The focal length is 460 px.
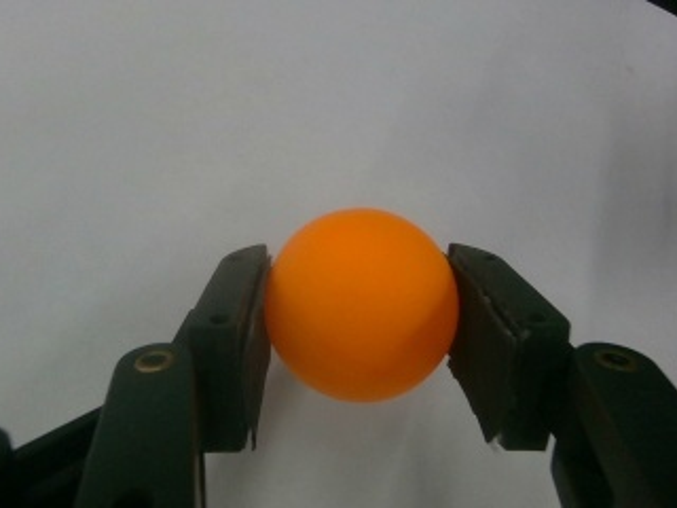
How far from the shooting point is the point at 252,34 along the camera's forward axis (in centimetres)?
19.7

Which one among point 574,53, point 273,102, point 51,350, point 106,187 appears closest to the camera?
point 51,350

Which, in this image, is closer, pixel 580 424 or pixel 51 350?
pixel 580 424

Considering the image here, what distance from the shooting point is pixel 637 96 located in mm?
254

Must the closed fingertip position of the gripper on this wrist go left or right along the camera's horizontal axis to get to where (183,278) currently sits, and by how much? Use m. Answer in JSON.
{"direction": "left", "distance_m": 0.051}

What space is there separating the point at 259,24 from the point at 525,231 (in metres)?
0.144

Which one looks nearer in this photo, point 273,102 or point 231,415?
point 231,415

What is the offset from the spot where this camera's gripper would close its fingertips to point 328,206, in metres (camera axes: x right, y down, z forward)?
(-0.007, -0.025, 0.051)

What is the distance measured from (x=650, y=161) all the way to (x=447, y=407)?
6.79 inches

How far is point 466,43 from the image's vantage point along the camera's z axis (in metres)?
0.235

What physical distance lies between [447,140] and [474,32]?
3.29 inches

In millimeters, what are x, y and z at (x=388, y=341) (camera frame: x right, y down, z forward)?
(8, 14, 74)

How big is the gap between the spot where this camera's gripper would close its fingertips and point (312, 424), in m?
0.044

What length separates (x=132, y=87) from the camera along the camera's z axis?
166 mm

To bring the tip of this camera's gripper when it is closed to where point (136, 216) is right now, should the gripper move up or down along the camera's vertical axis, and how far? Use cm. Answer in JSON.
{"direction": "up", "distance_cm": 1.9}

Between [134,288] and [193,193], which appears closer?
[134,288]

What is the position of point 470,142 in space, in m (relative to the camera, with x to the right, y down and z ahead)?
(0.057, -0.048, 0.201)

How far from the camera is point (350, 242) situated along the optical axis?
0.076 metres

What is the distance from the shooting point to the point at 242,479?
0.117m

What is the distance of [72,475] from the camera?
0.060m

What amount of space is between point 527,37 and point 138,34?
0.653ft

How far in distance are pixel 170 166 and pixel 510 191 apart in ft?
0.441

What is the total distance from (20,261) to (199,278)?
51 mm

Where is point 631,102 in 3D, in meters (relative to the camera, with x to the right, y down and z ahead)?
(0.154, -0.080, 0.249)

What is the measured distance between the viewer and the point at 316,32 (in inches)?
8.22

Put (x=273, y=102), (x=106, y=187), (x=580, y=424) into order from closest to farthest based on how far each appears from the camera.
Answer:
(x=580, y=424), (x=106, y=187), (x=273, y=102)

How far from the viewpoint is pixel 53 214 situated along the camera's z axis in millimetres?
136
